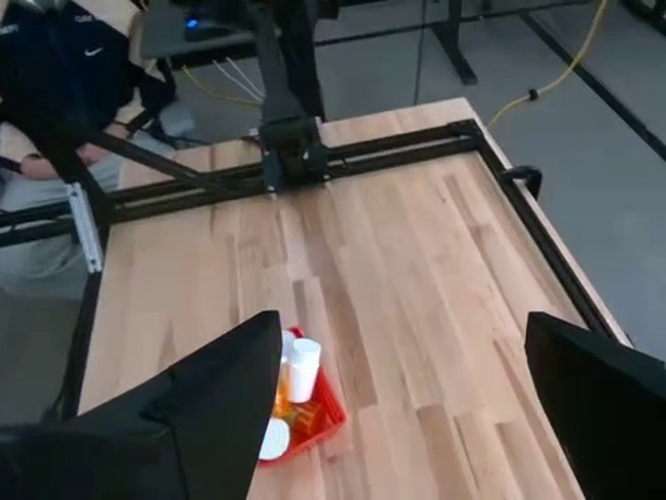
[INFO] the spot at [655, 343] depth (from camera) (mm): 1431
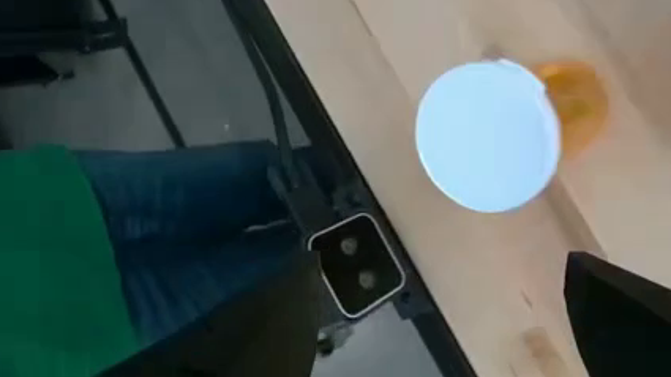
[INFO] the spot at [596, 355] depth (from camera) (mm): 88
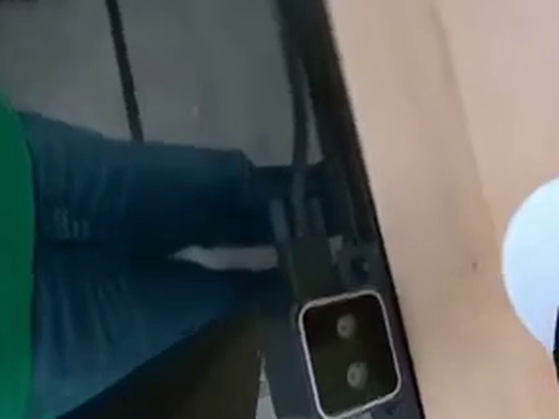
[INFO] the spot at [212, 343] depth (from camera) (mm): 88
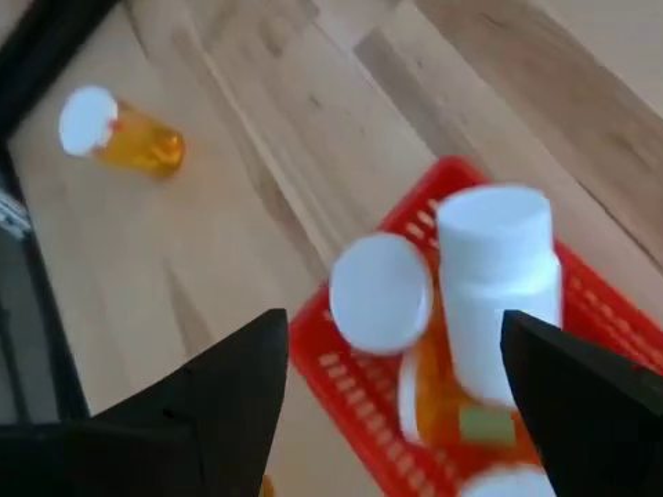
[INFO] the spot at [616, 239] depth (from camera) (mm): 193
